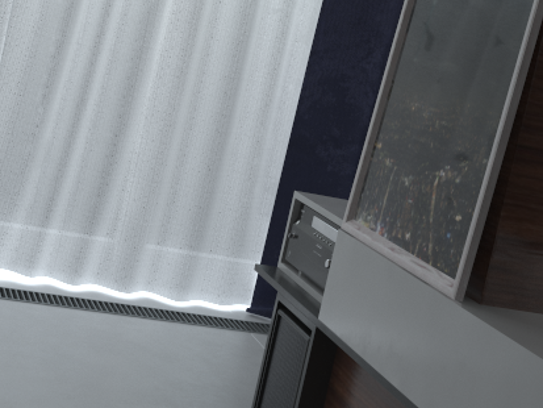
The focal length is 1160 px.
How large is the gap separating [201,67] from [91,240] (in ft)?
1.97

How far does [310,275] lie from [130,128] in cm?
99

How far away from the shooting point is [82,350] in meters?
2.89

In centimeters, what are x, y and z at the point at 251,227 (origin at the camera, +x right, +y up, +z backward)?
(-6, -7, -361)

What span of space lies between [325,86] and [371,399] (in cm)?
150

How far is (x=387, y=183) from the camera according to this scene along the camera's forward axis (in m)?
2.22

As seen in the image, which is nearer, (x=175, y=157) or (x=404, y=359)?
(x=404, y=359)

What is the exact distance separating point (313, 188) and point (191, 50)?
0.58 meters

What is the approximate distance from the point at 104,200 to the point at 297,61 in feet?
2.37

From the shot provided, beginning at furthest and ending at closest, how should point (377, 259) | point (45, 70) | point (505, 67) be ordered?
point (45, 70), point (377, 259), point (505, 67)

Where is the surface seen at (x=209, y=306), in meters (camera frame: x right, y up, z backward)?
(-0.19, -0.31, -3.61)

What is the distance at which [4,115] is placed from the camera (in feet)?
10.8

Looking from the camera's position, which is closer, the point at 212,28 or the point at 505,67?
the point at 505,67

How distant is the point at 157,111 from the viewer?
341cm

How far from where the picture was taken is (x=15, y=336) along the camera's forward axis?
9.45ft

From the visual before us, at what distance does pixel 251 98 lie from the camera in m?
3.51

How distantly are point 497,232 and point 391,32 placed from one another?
1743mm

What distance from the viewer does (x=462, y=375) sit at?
1824mm

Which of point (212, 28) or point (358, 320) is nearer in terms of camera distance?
point (358, 320)

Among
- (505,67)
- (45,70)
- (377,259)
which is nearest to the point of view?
(505,67)

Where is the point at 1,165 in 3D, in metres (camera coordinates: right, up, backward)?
(-0.77, 0.11, -3.31)

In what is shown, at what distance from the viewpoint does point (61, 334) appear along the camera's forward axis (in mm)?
2973

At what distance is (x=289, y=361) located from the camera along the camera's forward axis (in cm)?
249
